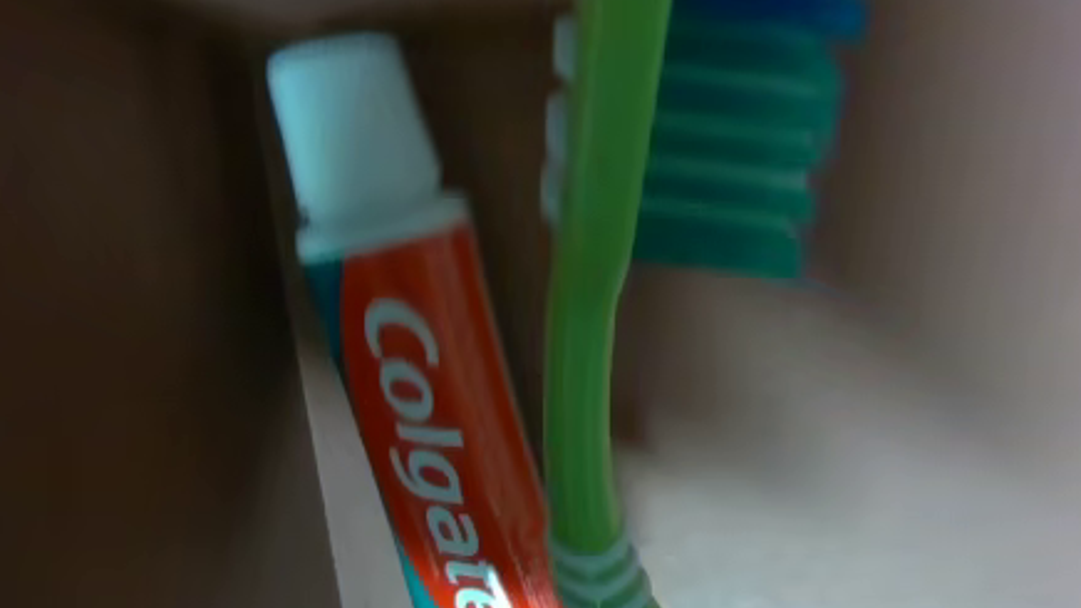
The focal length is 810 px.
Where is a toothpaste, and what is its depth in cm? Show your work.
Pixel: (390, 261)
Endpoints: (356, 417), (506, 374)
Apparent size = √((506 − 356)² + (417 − 374)²) = 156 px
True size ≈ 2.1 cm
Depth = focal length × true size ÷ apparent size = 810 × 2.1 ÷ 156 = 10.9 cm
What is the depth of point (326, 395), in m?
0.123
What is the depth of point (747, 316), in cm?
11.8
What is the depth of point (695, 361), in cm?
12.0
